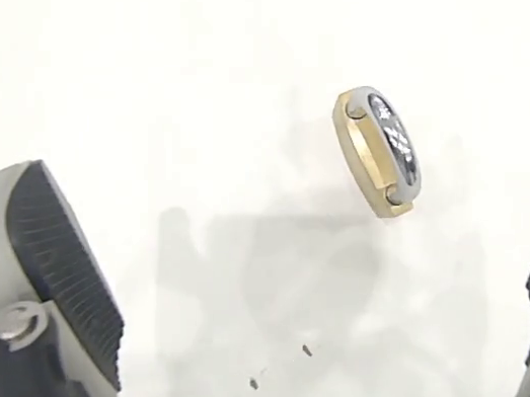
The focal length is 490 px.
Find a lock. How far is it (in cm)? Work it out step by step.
Position in the image: (380, 154)
Edge pixels: (351, 89), (405, 212)
Span in the image = √((405 - 351)² + (212 - 89)²) = 134 px
True span ≈ 4.5 cm
Depth = focal length · true span / span in the image = 490 · 4.5 / 134 = 16.5 cm
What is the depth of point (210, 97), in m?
0.192
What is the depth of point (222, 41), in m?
0.194
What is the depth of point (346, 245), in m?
0.191
